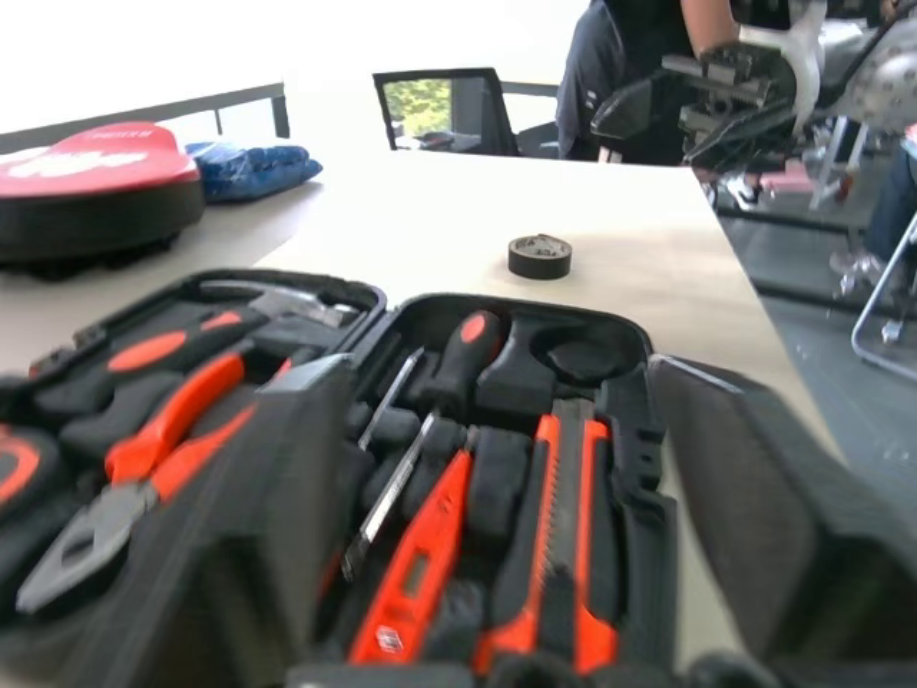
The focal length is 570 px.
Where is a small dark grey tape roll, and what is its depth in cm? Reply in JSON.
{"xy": [539, 257], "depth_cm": 42.2}
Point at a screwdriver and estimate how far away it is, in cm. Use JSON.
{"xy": [473, 347], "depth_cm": 28.2}
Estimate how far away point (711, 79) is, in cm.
33.4
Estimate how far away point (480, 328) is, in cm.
29.8
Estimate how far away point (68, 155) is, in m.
0.472
